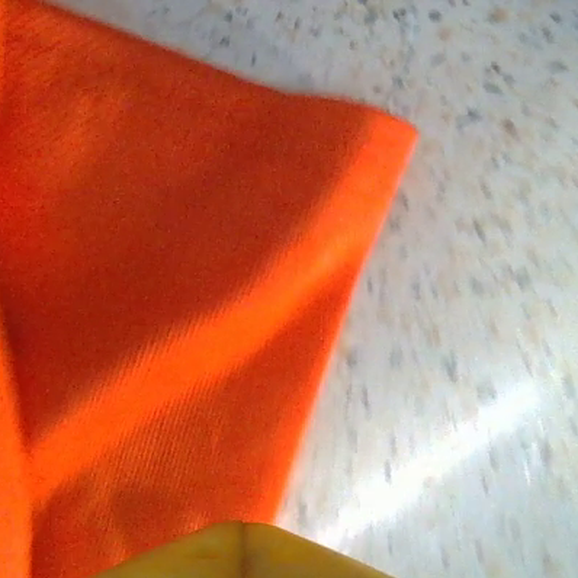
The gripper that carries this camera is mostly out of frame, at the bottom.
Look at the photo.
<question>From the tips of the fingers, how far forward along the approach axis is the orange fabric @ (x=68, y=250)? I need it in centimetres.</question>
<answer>4.6 cm</answer>
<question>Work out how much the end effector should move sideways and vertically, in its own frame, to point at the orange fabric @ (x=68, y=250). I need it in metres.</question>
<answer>left 0.037 m; up 0.037 m</answer>
